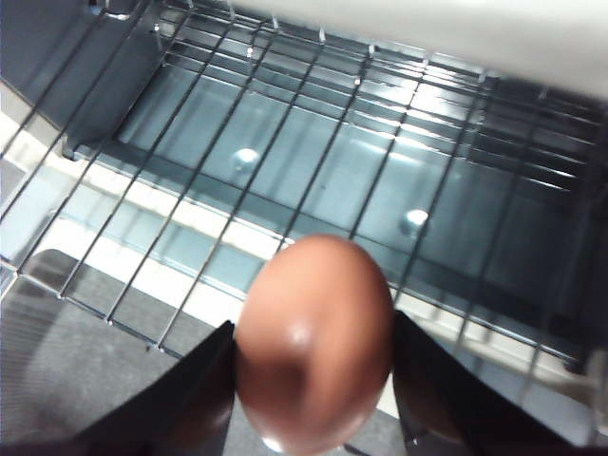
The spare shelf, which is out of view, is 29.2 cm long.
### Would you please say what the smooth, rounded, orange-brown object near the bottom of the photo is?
It appears to be an egg.

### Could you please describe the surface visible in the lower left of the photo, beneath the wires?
It is a grey, slightly mottled surface.

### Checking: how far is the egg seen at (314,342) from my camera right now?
0.098 metres

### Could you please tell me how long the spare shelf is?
29.2 cm long.

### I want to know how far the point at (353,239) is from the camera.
0.218 metres

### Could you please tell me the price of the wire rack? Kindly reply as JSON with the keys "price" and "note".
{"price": null, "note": "The price can't be told from the photo."}

